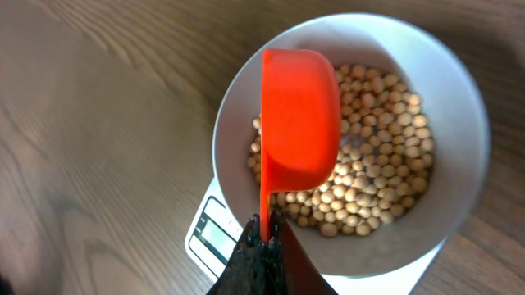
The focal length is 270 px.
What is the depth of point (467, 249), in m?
0.158
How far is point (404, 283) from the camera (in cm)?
15.2
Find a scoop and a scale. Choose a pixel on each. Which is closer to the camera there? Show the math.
Scoop: at (299, 89), depth ≈ 9.3 cm
Scale: at (216, 229), depth ≈ 21.7 cm
Comparison: 9.3 < 21.7
Answer: scoop
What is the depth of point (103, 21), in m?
0.367
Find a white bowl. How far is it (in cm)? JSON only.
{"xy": [372, 40], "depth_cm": 13.2}
